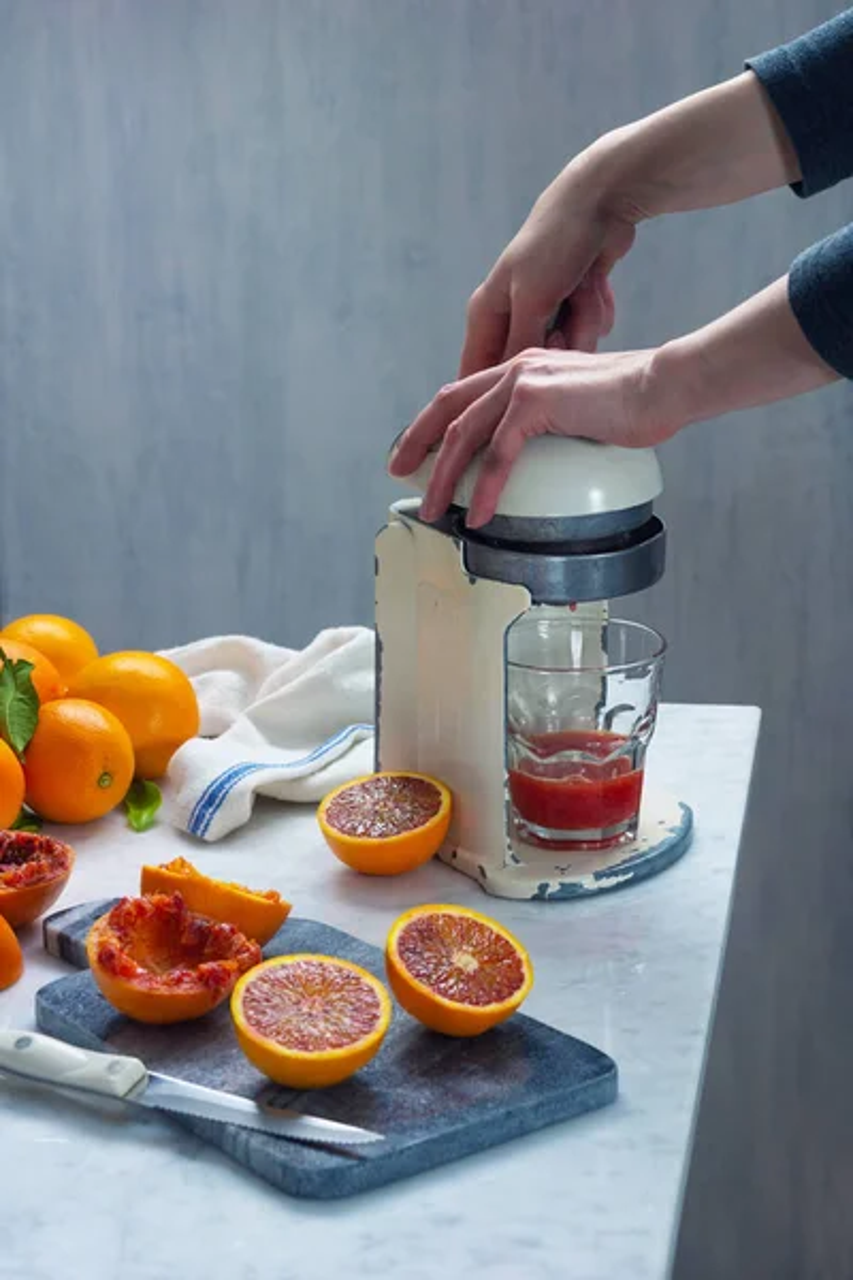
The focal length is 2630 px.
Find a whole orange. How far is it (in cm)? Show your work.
Pixel: (143, 705)
Edge pixels: (103, 658), (180, 745)
Size in pixels = √((180 − 103)² + (745 − 658)²) = 116 px
Real size ≈ 5.8 cm
Distance from the camera = focal length × real size / size in pixels = 2630 × 5.8 / 116 = 131.5 cm
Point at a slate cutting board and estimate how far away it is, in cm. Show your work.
Pixel: (382, 1095)
Edge pixels: (37, 1014), (613, 1099)
Size in pixels = √((613 − 37)² + (1099 − 1014)²) = 582 px
Real size ≈ 22.9 cm
Distance from the camera = focal length × real size / size in pixels = 2630 × 22.9 / 582 = 103.5 cm
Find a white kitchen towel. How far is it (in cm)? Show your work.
Pixel: (271, 726)
Edge pixels: (165, 809), (374, 643)
Size in pixels = √((374 − 165)² + (809 − 643)²) = 267 px
Real size ≈ 14.0 cm
Distance from the camera = focal length × real size / size in pixels = 2630 × 14.0 / 267 = 137.9 cm
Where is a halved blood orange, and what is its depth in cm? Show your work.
Pixel: (165, 958)
Edge pixels: (86, 950), (256, 963)
Size in pixels = √((256 − 86)² + (963 − 950)²) = 170 px
Real size ≈ 7.2 cm
Distance from the camera = focal length × real size / size in pixels = 2630 × 7.2 / 170 = 111.4 cm
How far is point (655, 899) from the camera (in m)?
1.202
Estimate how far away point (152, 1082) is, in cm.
102.6
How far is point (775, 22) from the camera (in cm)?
171.6
